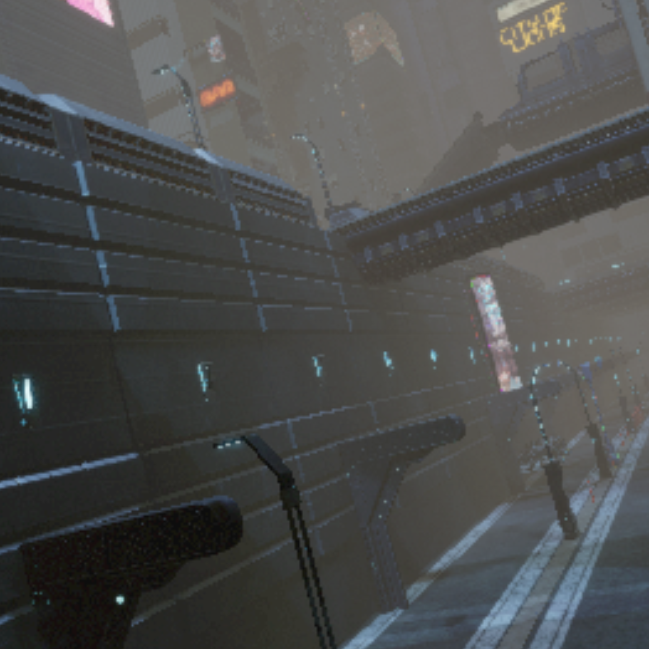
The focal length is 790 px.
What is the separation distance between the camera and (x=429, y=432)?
2171cm

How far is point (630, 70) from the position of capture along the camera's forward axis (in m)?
47.2

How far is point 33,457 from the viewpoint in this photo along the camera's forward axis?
12.9 metres

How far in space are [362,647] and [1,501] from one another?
11.0 m

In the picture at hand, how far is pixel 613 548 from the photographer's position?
75.6ft

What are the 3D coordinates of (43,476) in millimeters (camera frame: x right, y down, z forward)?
(-4581, 2494, 12692)

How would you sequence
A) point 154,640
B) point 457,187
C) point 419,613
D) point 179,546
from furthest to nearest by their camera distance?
1. point 457,187
2. point 419,613
3. point 154,640
4. point 179,546

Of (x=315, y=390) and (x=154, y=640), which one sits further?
(x=315, y=390)

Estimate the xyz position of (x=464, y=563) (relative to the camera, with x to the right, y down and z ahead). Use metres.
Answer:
(4.60, 7.94, 26.09)

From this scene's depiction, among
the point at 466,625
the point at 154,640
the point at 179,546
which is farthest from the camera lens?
the point at 466,625

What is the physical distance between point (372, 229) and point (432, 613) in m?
12.9

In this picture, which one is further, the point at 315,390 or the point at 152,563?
the point at 315,390

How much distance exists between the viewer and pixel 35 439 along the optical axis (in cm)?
1303

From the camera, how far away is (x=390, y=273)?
93.1 ft

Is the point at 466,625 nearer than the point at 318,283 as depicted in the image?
Yes

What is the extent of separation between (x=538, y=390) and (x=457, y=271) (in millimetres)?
7739

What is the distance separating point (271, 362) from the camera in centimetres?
2115

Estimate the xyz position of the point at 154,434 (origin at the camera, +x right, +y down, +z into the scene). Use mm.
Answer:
(-3444, 2251, 15866)

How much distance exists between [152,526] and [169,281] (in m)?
7.78

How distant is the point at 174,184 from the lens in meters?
19.9

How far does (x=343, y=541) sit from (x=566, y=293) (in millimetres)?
56842

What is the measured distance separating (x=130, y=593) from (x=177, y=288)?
26.4ft

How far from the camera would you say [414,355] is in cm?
3224
